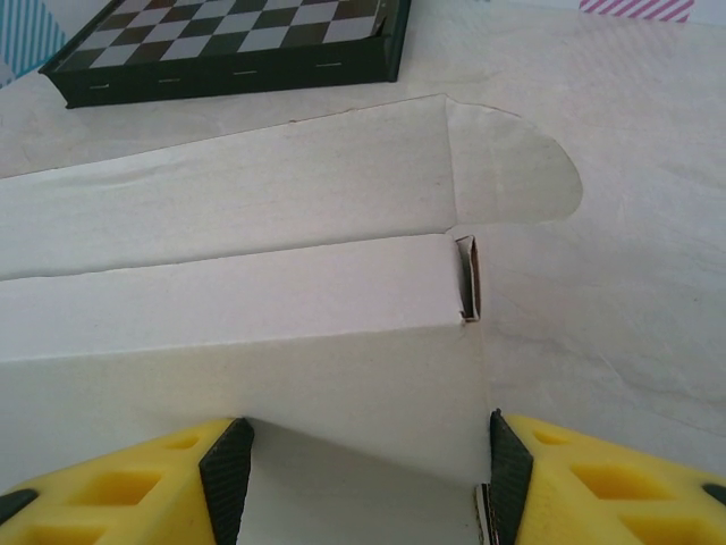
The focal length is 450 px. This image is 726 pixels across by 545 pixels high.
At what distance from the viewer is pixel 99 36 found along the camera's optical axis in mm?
471

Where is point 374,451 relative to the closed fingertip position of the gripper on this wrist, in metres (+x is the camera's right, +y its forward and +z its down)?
(0.002, 0.000, 0.002)

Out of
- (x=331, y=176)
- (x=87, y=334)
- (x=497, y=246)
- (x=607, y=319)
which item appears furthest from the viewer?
(x=497, y=246)

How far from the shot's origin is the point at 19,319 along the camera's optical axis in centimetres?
10.1

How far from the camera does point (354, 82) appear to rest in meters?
0.399

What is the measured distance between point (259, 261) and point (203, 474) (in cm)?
4.4

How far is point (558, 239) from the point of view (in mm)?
261

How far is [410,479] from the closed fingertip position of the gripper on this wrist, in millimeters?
14

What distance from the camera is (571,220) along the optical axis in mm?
268

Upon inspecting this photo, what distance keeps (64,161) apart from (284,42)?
9.12 inches

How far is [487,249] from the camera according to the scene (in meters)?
0.266

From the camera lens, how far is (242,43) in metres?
0.401

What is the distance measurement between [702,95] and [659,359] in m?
0.221

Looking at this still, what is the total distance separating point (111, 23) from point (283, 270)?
546 millimetres

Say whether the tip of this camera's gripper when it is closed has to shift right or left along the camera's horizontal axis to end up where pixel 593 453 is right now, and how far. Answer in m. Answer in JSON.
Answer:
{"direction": "right", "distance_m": 0.036}

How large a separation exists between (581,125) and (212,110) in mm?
317

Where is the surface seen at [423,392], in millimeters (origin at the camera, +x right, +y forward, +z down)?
(12, 83, 22)

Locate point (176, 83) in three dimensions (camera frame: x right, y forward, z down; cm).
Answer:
(-17.4, 42.5, -18.3)

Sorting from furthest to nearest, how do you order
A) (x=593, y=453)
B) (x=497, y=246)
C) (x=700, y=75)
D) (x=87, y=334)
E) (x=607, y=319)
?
1. (x=700, y=75)
2. (x=497, y=246)
3. (x=607, y=319)
4. (x=87, y=334)
5. (x=593, y=453)

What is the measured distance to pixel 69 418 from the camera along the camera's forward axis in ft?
0.328

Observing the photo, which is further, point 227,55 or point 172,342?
point 227,55

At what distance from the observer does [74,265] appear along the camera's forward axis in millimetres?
123

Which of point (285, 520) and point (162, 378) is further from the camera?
point (285, 520)

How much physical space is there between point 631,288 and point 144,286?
235 millimetres

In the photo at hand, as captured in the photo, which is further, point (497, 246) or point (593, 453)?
point (497, 246)

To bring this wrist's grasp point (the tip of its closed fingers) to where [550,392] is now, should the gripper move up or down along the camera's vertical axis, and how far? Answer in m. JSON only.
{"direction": "down", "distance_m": 0.021}

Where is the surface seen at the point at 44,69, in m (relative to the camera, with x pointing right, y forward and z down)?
(-0.313, 0.442, -0.204)
